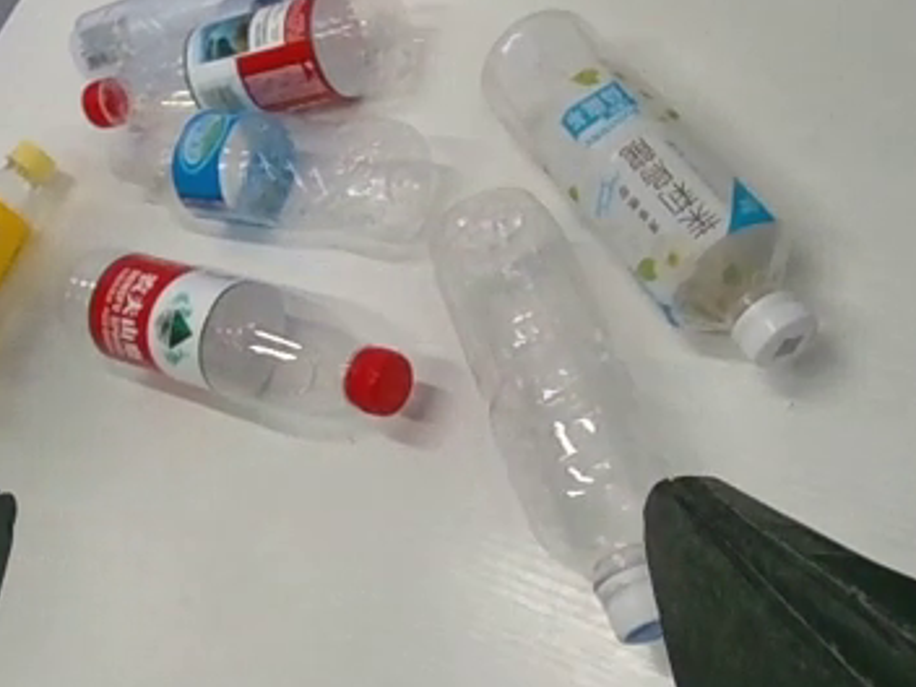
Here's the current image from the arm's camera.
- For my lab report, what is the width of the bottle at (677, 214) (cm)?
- 6 cm
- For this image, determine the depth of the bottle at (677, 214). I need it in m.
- 0.46 m
